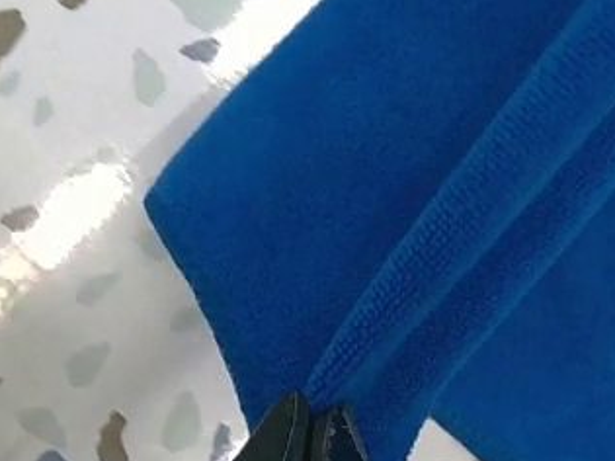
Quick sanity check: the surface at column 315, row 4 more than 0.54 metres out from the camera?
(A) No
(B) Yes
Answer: A
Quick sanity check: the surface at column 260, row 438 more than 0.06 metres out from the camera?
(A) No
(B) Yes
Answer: B
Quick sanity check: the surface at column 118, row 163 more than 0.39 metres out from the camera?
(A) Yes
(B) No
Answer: B
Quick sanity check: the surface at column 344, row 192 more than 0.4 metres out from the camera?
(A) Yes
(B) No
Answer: B
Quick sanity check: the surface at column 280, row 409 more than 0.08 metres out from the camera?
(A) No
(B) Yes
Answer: B
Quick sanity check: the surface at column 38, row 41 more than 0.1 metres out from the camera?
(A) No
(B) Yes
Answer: B
